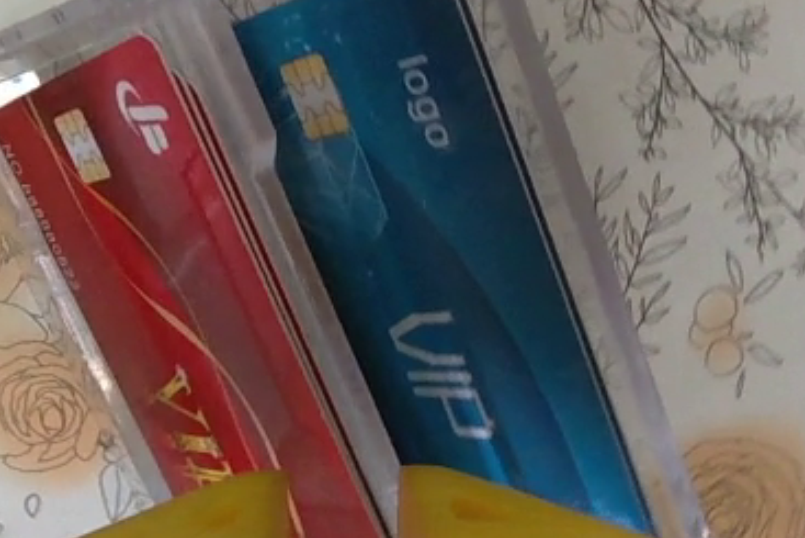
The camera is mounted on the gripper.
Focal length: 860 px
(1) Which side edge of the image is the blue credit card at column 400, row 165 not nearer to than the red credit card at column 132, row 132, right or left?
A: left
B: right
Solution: A
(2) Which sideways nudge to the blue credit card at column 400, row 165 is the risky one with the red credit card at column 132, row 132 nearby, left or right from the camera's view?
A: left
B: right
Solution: A
